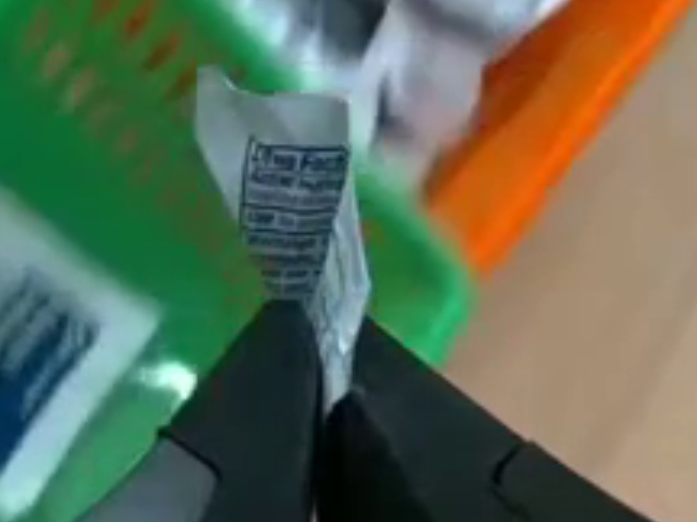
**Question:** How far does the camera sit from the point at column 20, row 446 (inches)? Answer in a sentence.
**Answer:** The range from the camera to the point at column 20, row 446 is 7 in.

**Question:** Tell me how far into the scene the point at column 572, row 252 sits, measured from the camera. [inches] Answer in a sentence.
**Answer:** From where the picture was taken, the point at column 572, row 252 is about 11 in away.

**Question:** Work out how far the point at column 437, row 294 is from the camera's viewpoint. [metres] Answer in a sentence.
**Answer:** The range from the camera to the point at column 437, row 294 is 0.19 m.

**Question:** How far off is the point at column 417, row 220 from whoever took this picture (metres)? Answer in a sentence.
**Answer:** In this image, the depth of the point at column 417, row 220 is roughly 0.18 m.

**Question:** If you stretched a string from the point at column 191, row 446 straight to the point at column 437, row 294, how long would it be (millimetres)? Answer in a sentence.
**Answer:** Taking depth into account, the point at column 191, row 446 and the point at column 437, row 294 are 114 mm apart.

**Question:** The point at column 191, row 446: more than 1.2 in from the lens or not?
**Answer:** yes

